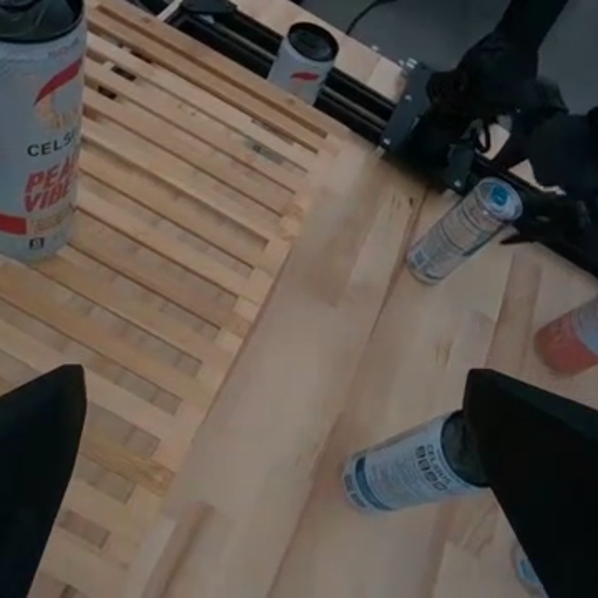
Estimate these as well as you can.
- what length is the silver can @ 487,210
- 14.1 cm
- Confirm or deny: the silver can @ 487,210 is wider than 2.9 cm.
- yes
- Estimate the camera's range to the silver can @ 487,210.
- 53.5 cm
